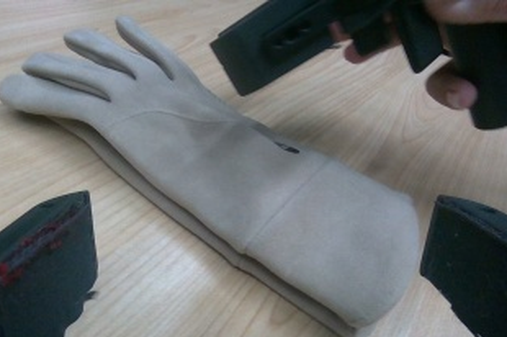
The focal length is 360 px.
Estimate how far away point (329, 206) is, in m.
0.160
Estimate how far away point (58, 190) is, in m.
0.179
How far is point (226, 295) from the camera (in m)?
0.149
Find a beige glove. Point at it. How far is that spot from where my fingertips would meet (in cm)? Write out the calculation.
Where the fingertips would meet: pixel (256, 220), depth ≈ 11.4 cm
Beige glove: pixel (308, 224), depth ≈ 15.5 cm
Forward = object depth − fingertip depth = 15.5 − 11.4 = 4.1 cm
Right of the fingertips ≈ 2.6 cm
Down from the fingertips ≈ 0.5 cm
Straight-line distance = √(forward² + right² + down²) = √(4.1² + 2.6² + 0.5²) = 4.9 cm
